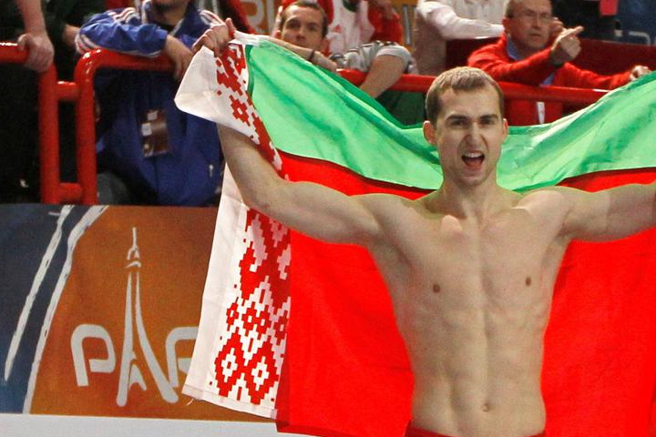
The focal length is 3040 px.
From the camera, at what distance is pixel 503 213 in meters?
8.09

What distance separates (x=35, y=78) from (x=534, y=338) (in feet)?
8.73

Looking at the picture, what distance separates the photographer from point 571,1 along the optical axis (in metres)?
16.5

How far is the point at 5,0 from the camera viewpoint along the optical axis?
11.2m

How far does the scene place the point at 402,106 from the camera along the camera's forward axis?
11.2 meters

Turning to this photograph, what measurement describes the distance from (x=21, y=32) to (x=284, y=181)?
11.0 ft

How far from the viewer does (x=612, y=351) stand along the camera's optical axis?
9.06 meters

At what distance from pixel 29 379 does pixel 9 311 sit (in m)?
0.22

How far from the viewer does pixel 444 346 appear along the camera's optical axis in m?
7.87

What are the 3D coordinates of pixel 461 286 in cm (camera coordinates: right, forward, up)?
(35, 791, -18)

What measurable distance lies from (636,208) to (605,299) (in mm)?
765

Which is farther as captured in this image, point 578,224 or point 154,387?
point 154,387

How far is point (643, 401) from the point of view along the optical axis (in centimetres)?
906

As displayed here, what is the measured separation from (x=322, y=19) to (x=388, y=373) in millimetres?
2779

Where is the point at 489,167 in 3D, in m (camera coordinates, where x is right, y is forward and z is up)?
(0.43, 8.02, 0.14)

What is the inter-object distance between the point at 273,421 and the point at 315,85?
52.3 inches

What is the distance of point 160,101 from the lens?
33.4 feet

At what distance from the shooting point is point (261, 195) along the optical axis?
7.97 metres

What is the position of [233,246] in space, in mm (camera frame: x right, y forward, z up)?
(-266, 8552, -78)
